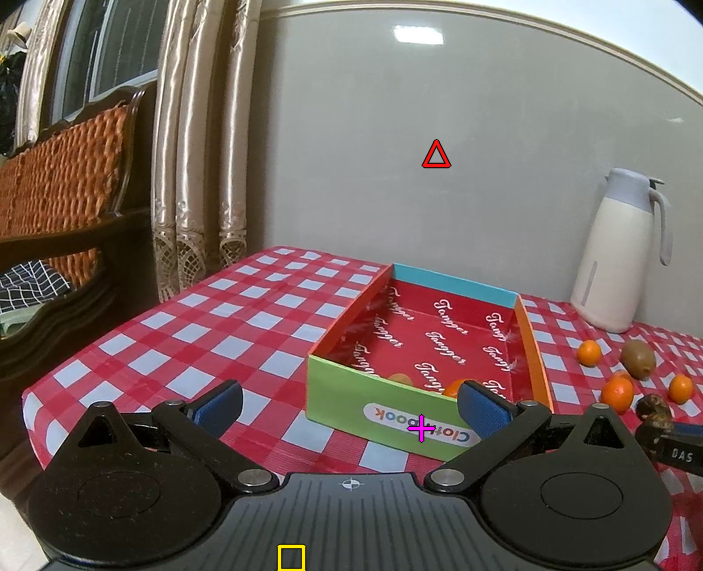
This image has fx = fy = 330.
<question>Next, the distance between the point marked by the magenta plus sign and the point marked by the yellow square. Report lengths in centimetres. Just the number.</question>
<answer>16.4</answer>
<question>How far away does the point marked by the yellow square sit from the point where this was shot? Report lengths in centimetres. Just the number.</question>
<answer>3.9</answer>
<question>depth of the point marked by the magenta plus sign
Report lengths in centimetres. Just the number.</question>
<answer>19.0</answer>
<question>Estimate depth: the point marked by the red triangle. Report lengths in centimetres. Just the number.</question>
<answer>52.7</answer>
